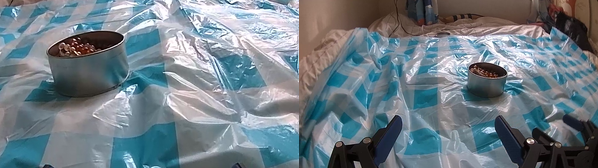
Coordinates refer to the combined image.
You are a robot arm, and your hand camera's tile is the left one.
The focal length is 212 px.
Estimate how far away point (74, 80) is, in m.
0.221
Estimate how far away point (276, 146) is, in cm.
13.8
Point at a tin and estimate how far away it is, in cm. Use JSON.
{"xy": [87, 74], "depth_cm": 21.7}
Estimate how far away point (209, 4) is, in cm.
44.4
